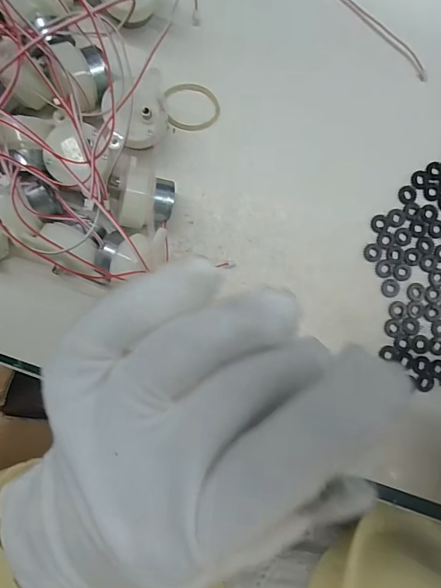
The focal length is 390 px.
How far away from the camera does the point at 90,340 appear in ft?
0.423

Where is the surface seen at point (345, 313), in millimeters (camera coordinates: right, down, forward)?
(73, 11, 229)

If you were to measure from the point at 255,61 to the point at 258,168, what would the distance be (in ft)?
0.207

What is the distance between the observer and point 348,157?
22.9 centimetres

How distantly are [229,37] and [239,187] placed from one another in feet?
0.286

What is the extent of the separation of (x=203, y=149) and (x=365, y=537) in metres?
0.236

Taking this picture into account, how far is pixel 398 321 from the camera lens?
22.9cm

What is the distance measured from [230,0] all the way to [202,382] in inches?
8.74

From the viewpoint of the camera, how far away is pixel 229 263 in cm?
22.4

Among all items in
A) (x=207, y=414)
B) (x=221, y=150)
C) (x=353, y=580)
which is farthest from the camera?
(x=221, y=150)

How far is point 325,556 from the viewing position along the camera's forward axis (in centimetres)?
20.5

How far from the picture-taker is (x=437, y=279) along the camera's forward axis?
0.755ft

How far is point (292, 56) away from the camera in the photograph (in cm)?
23.0

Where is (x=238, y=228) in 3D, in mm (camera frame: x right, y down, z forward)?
(11, -38, 227)

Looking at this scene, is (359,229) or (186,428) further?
(359,229)

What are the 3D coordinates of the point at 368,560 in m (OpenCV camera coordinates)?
(0.076, 0.137, 0.202)

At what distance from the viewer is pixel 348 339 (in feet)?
0.745

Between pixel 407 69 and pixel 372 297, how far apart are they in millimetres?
134

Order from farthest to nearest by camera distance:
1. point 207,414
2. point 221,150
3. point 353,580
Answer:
point 221,150 → point 353,580 → point 207,414

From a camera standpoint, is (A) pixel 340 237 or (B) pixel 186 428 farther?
(A) pixel 340 237

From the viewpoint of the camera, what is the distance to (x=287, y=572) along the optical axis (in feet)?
0.643

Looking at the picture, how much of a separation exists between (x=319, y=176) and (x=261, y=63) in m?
0.074
